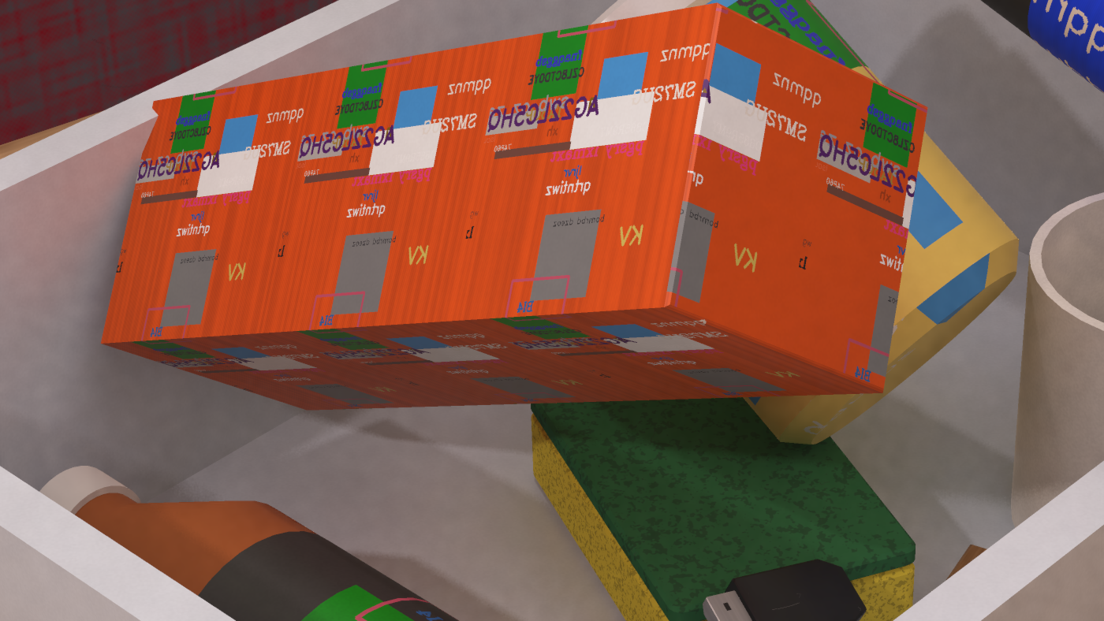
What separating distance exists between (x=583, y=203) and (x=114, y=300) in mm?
179

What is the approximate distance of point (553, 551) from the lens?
789 mm

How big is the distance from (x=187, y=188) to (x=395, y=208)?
0.296 feet

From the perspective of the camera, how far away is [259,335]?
700mm

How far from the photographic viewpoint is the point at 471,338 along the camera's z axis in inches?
25.93

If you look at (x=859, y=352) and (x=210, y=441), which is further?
(x=210, y=441)

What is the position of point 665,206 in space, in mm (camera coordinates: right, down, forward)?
(24, -22, 601)

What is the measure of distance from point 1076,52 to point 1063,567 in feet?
0.684

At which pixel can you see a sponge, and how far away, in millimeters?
(710,504), 756 millimeters

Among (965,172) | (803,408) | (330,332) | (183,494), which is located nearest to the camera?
(330,332)

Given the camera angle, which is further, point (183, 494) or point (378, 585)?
point (183, 494)

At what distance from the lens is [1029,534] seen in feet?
1.970

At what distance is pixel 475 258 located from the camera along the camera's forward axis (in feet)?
2.111

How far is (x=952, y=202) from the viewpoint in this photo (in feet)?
2.410

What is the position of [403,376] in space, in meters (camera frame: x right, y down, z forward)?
(-0.037, 0.016, 0.719)

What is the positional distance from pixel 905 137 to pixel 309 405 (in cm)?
21.3

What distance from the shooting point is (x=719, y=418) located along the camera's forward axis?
78.9 cm

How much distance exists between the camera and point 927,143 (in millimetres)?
748
